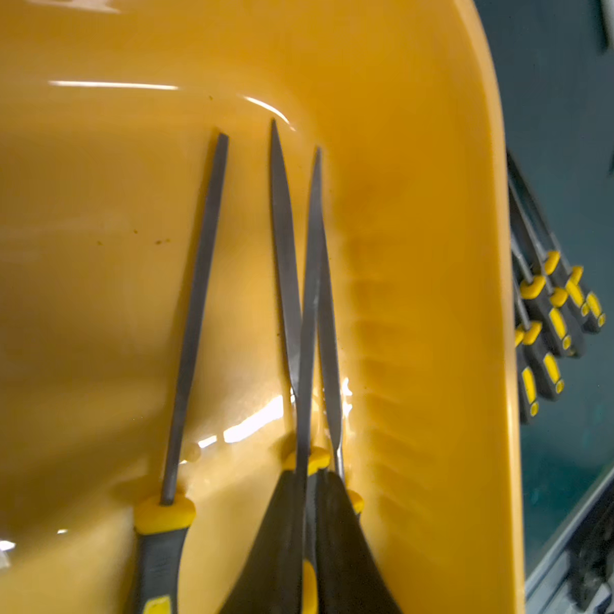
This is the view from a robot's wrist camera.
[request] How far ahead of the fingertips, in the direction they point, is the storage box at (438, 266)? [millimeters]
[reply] Approx. 34 mm.
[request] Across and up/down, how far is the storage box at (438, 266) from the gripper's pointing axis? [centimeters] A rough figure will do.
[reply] Shift 4 cm right and 5 cm up.
